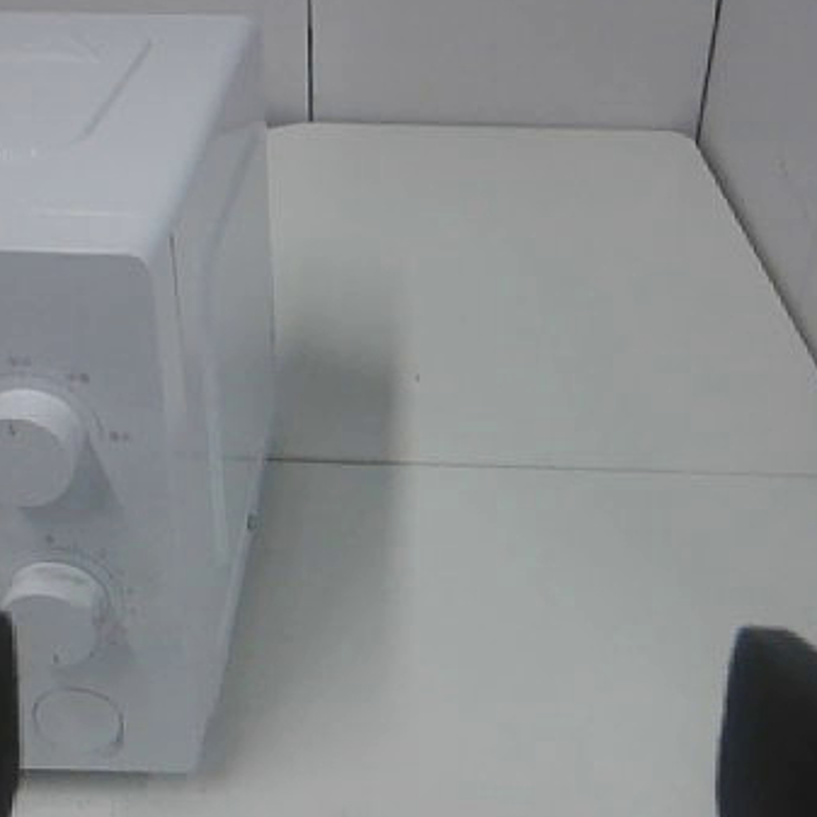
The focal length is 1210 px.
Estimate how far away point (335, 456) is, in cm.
70.5
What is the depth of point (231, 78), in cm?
52.3
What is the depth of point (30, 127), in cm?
46.0
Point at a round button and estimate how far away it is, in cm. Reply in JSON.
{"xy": [27, 432], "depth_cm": 38.9}
